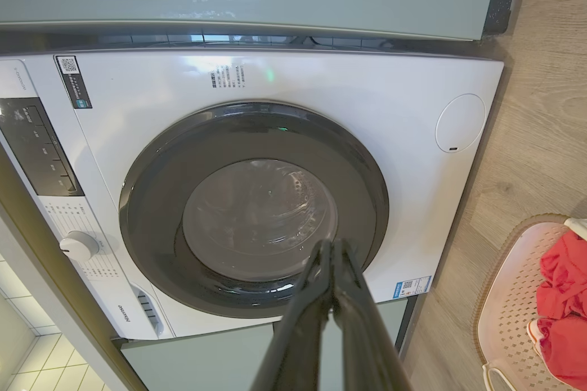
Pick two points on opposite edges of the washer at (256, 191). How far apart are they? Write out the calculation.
Physical size ≈ 83.1 cm
Edges: (33, 197), (464, 186)
Apparent size = √((464 − 33)² + (197 − 186)²) = 431 px
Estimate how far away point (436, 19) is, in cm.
45.6
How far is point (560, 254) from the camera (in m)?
0.37
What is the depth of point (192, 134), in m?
0.41
